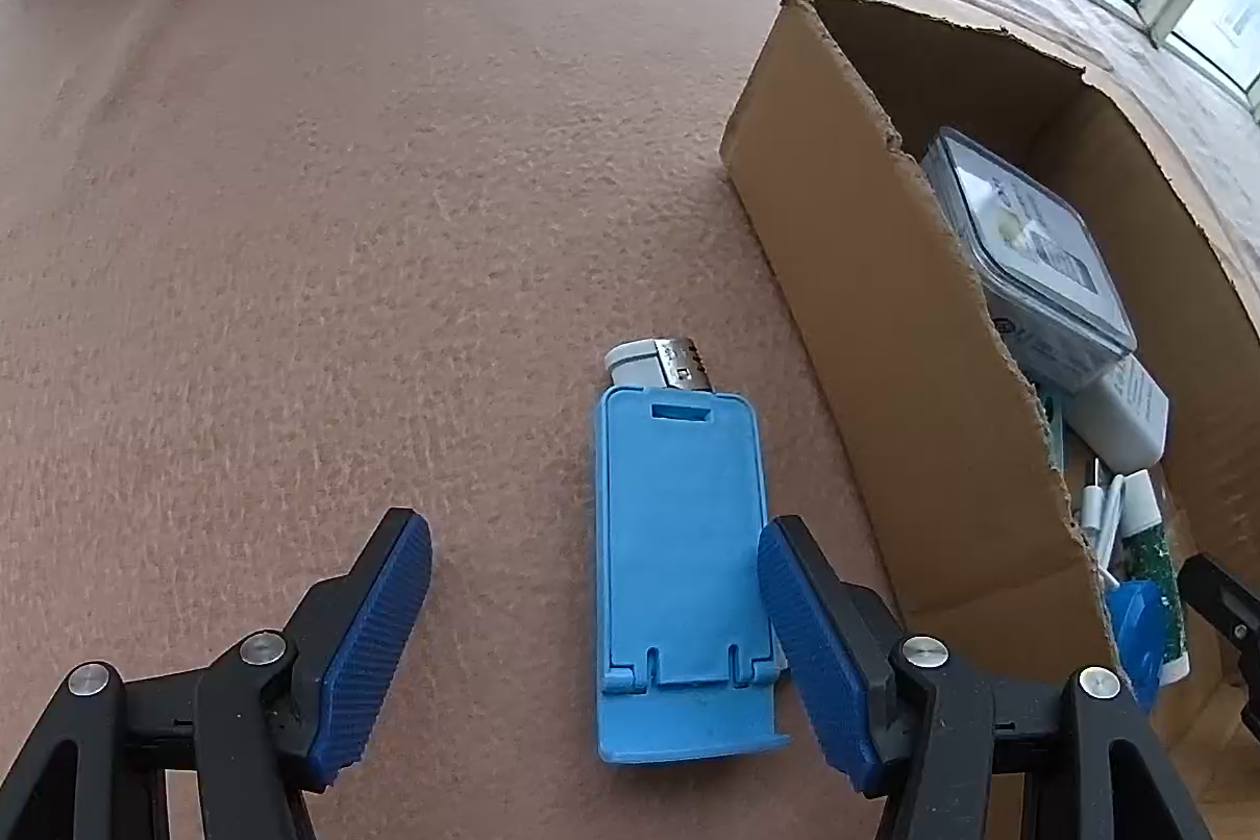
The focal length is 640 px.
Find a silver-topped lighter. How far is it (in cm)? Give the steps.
Location: (661, 365)
Opposite edges: (604, 359), (702, 365)
Apparent size = √((702 - 604)² + (365 - 359)²) = 98 px
Real size ≈ 2.3 cm
Distance = focal length × real size / apparent size = 640 × 2.3 / 98 = 15.0 cm
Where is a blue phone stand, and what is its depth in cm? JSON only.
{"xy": [676, 558], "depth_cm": 11.7}
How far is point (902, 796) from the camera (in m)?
0.051
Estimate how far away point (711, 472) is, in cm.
12.8
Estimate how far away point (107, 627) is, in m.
0.101
